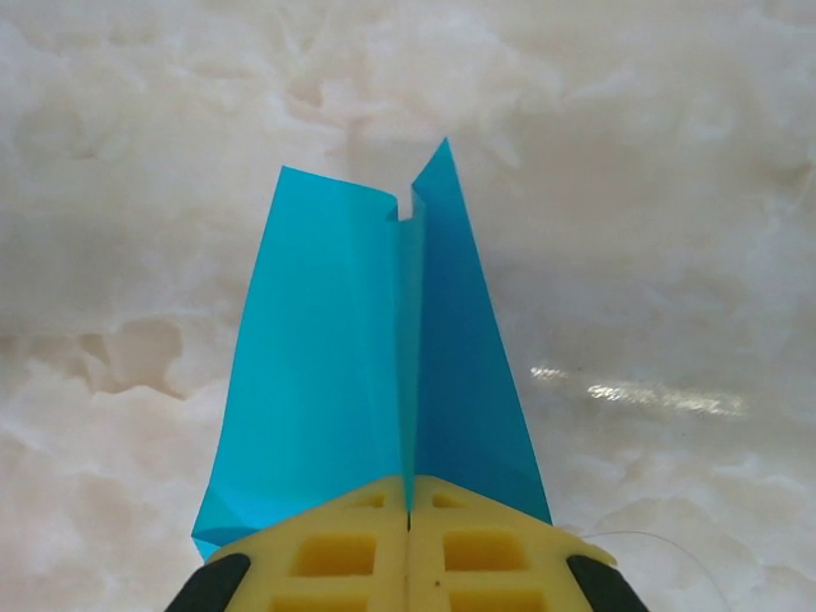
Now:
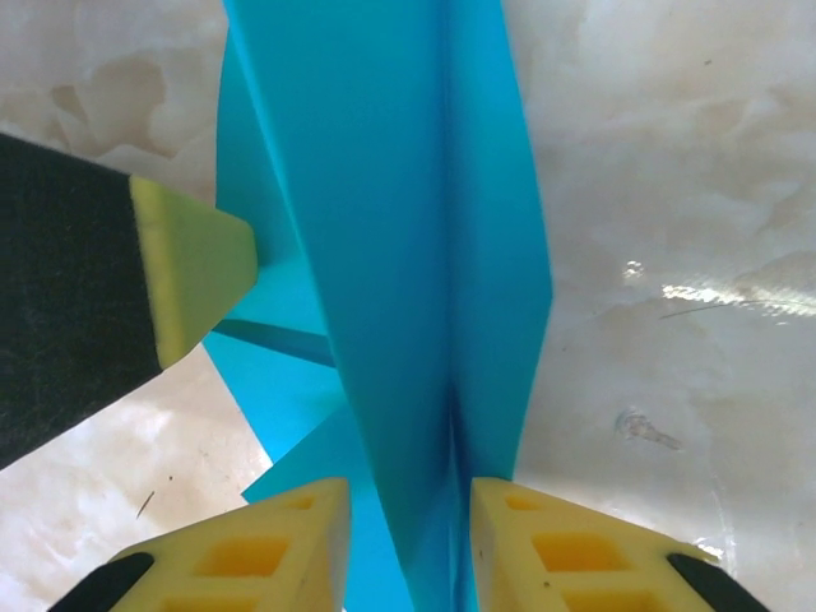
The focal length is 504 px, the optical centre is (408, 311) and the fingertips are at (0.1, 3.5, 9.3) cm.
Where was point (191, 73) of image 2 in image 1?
[206, 336]
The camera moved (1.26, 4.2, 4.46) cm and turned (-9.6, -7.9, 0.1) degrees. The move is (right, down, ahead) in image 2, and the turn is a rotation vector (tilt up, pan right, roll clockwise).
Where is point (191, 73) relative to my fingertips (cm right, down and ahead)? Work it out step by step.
Same point in image 1: (206, 336)
Lens distortion: small
Corrected for the turn = (206, 336) rotated by (9.6, 7.9, -0.1) degrees = (282, 252)
Disparity in y = 252 - 73 = 179 px
Pixels from centre = 252 - 311 = -59 px
Depth = (focal length * move down - pixels from centre * move ahead) / disparity = (504 * 4.2 - (-59) * 4.46) / 179 = (2116.8 - (-263.14)) / 179 = 2379.94 / 179 = 13.3 cm
Right of the camera = (x - centre x) * depth / focal length = (191 - 408) * 13.3 / 504 = -5.7 cm
Down from the camera = (y - centre y) * depth / focal length = (73 - 311) * 13.3 / 504 = -6.3 cm
Offset = (right, down, depth) - fingertips = (-5.7, -6.3, 13.3) - (0.1, 3.5, 9.3) = (-5.8, -9.8, 4.0) cm
Would the fingertips close on that exact spot? no
